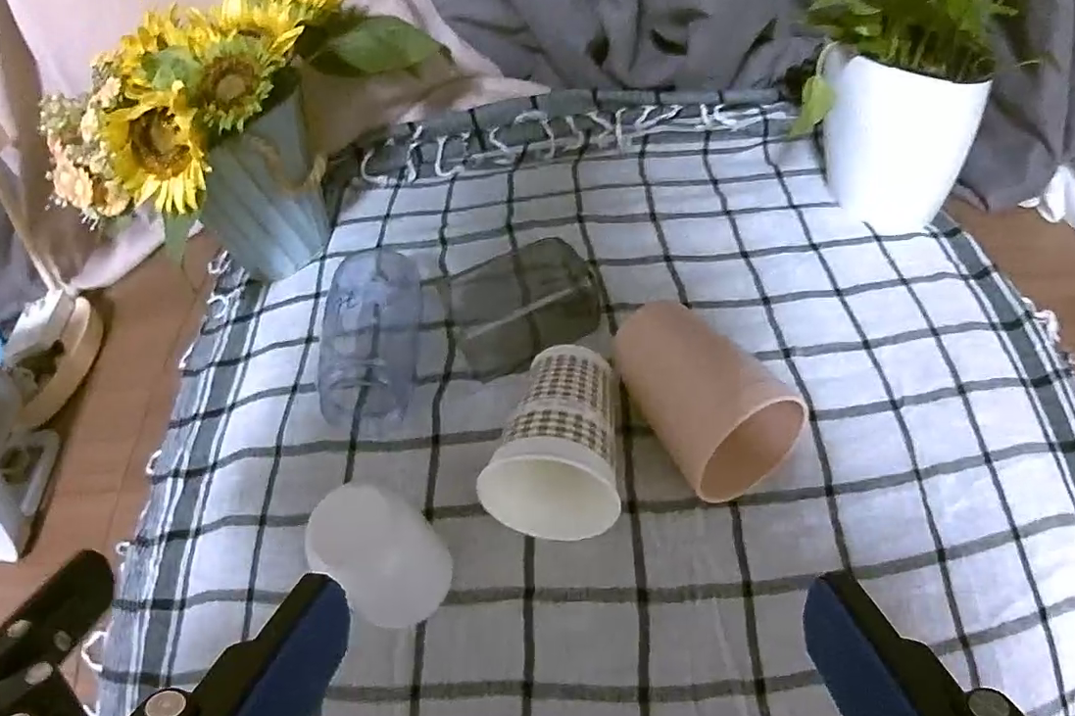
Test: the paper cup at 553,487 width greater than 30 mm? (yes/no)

yes

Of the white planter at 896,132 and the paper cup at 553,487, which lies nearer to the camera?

paper cup

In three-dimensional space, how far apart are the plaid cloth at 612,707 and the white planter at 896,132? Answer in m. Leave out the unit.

0.427

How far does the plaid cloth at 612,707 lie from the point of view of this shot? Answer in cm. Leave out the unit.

26.9

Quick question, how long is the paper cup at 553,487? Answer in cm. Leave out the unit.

10.4

